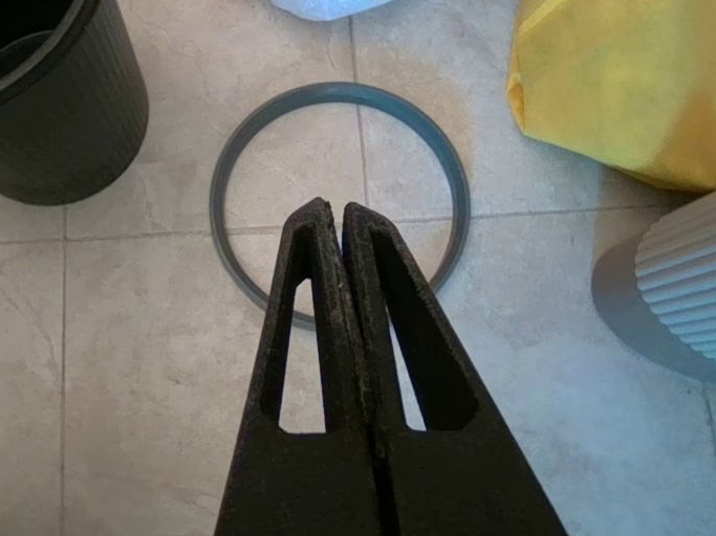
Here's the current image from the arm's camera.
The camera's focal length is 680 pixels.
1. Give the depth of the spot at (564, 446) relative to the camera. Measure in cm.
65.8 cm
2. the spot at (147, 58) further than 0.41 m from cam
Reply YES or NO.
YES
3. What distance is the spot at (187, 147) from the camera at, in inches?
26.6 in
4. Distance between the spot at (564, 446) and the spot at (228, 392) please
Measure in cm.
32.2 cm
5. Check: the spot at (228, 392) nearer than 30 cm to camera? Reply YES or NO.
NO
